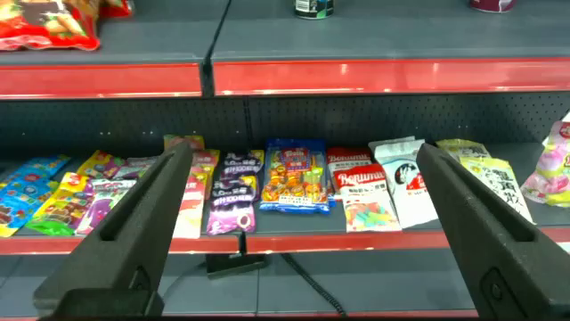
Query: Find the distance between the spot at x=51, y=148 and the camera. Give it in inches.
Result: around 32.6 in
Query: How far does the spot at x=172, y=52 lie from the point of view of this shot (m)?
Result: around 0.366 m
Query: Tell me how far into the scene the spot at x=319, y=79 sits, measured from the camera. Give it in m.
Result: around 0.349 m
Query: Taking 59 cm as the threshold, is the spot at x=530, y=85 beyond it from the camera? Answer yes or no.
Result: no
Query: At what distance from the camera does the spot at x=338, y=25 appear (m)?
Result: around 0.428 m
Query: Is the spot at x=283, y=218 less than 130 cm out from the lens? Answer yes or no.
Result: yes
